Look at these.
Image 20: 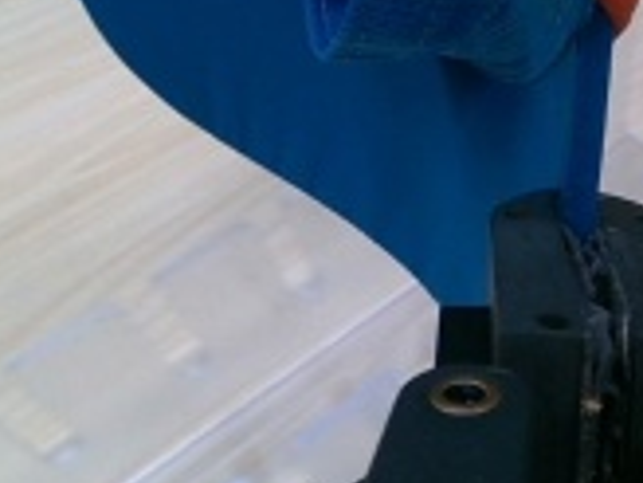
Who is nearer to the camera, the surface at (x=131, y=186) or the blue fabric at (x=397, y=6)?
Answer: the blue fabric at (x=397, y=6)
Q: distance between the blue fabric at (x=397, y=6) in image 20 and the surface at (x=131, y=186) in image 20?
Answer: 267 millimetres
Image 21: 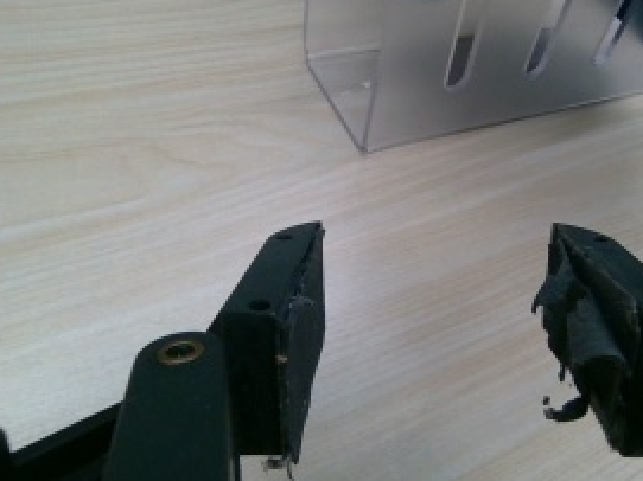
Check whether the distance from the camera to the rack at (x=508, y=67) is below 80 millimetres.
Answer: no
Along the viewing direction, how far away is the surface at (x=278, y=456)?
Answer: 81 millimetres
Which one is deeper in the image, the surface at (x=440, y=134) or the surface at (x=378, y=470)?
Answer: the surface at (x=440, y=134)
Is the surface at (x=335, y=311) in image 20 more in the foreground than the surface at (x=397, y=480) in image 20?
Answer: no
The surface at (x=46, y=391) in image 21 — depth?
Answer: 143 millimetres
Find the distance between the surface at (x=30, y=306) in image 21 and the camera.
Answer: 157 millimetres
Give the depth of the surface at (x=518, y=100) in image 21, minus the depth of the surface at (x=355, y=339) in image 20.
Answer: -64 millimetres
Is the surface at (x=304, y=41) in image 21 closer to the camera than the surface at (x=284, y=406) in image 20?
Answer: yes
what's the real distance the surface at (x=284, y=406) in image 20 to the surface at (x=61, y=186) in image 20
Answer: 149 millimetres
